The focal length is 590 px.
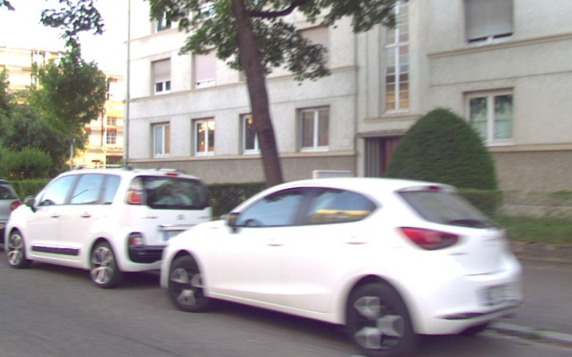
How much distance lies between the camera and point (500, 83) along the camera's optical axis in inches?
681

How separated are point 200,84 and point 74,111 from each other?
8852mm

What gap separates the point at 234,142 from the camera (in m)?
24.8

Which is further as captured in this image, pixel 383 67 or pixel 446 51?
pixel 383 67

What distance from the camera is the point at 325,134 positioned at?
2486 centimetres

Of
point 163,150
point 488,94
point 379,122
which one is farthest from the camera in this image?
point 163,150

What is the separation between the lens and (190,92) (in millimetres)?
26655

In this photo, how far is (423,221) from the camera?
4653 mm

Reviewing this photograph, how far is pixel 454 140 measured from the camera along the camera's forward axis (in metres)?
12.9

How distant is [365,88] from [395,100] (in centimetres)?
236

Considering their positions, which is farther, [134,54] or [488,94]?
[134,54]

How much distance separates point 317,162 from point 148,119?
10872mm

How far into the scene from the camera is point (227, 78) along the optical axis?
25.1m

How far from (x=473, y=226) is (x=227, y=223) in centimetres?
231

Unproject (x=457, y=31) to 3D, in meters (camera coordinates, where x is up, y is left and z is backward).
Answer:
(4.48, -5.38, -18.21)

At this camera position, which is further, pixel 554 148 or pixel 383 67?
pixel 383 67

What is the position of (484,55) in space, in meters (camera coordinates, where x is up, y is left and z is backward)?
(3.61, -6.02, -17.60)

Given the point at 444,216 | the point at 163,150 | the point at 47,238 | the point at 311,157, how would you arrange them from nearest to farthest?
the point at 444,216 < the point at 47,238 < the point at 311,157 < the point at 163,150

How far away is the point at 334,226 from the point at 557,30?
13977mm

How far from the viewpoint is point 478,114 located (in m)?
18.5

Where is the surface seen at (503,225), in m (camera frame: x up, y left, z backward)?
(-0.41, -1.94, -5.21)

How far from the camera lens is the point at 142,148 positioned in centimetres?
2925

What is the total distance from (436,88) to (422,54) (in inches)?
51.2
